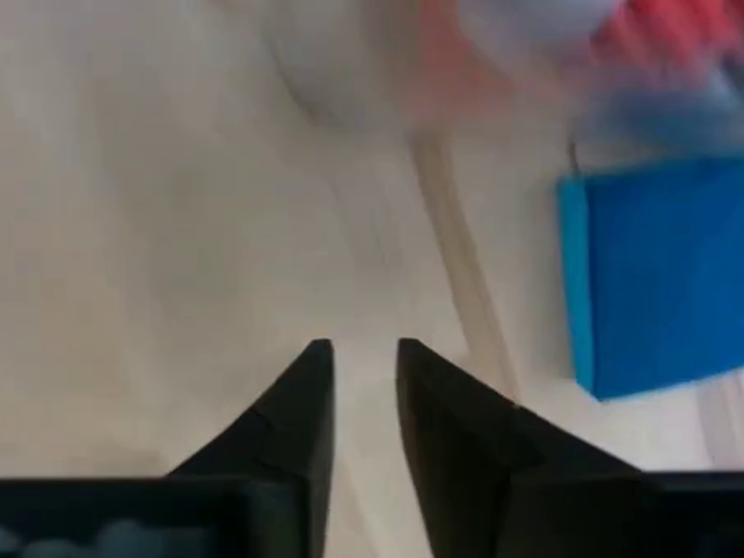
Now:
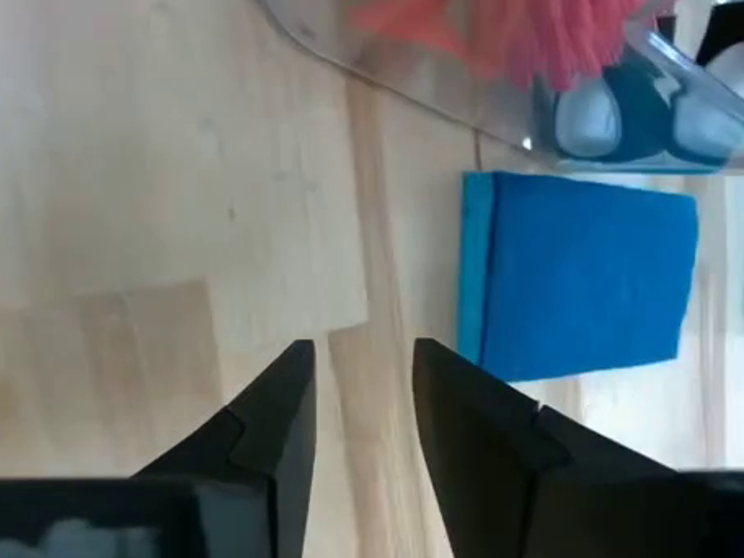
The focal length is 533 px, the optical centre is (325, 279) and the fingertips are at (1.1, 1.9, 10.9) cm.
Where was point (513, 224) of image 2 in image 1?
[612, 226]
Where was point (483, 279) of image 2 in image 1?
[588, 287]
